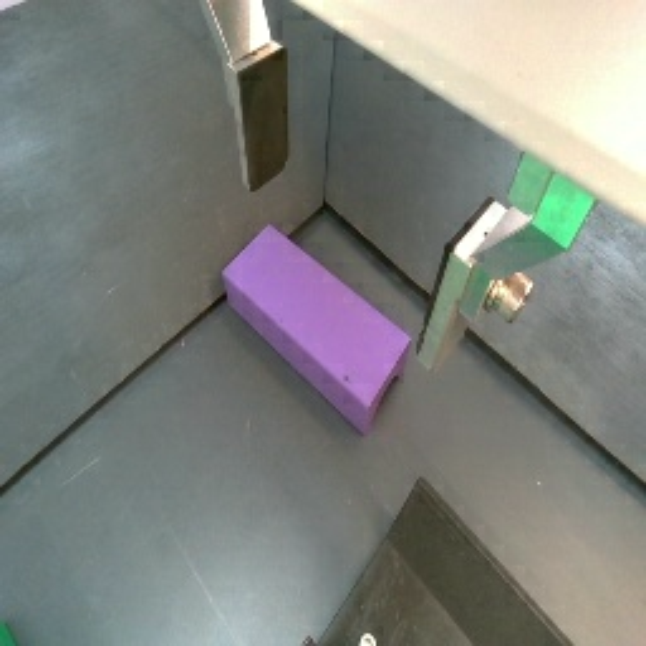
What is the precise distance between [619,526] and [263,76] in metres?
0.31

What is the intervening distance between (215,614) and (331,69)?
0.38 metres

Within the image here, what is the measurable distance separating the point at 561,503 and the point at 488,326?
110 mm

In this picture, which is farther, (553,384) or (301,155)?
(301,155)

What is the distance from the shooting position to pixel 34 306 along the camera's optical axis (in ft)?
0.93

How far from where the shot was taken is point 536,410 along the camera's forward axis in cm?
31.0

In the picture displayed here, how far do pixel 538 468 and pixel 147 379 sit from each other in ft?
1.01

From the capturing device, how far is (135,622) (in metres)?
0.25

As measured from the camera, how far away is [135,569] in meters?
0.26

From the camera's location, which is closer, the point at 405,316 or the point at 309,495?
the point at 309,495

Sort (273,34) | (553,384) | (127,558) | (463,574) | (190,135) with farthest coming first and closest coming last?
(273,34) → (190,135) → (553,384) → (127,558) → (463,574)

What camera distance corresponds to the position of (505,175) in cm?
32.0

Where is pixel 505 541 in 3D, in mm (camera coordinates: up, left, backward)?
(-110, -129, -266)

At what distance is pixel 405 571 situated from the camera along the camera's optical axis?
0.25 meters

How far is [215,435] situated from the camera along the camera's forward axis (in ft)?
0.99

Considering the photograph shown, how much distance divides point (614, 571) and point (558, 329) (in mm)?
127

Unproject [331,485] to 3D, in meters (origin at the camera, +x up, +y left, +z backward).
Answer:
(-0.087, -0.012, -0.285)

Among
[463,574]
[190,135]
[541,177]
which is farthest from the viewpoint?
[190,135]

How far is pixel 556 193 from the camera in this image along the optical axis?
9.1 cm

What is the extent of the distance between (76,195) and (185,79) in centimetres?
11.4

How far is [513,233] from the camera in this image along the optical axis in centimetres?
10.2

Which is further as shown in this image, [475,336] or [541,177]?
[475,336]

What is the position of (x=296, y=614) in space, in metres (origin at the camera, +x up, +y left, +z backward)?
(-0.137, 0.012, -0.248)
